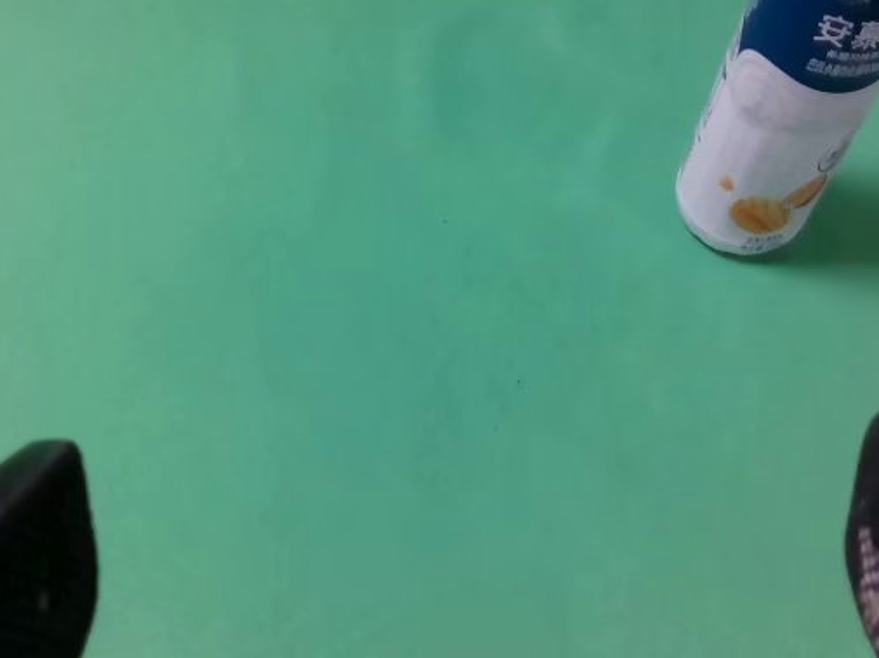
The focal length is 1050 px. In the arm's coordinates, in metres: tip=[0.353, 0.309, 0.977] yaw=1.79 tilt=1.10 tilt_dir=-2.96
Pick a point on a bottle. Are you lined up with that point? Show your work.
Bottle: at (812, 51)
Where the gripper would land if lowered vertically: below the image
Error right in the image ≈ 0.106 m
Error up in the image ≈ 0.166 m
Image right, in the arm's axes = (cos(yaw), sin(yaw)) = (cos(1.79), sin(1.79)) = (-0.217, 0.976)
Image up, in the arm's axes = (-sin(yaw), cos(yaw)) = (-0.976, -0.217)
Move = error right × image right + error up × image up = 0.106 × (-0.217, 0.976) + 0.166 × (-0.976, -0.217) = (-0.185, 0.067) m
Target = tip + move = (0.353, 0.309) + (-0.185, 0.067) = (0.168, 0.376) m
Length of the move = √((-0.185)² + 0.067²) = 0.197 m
Lined up (within 0.02 m)? 0.197 ≥ 0.02, so no
